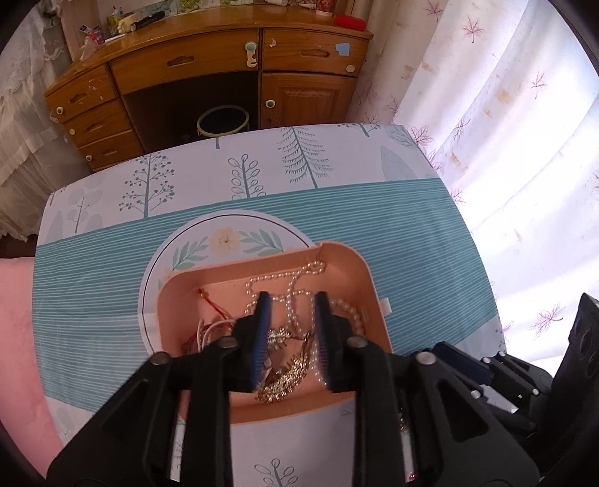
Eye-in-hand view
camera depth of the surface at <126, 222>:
23cm
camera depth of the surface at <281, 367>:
18cm
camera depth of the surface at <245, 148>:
29cm
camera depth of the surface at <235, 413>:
15cm
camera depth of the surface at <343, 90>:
69cm
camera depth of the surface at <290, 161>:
28cm
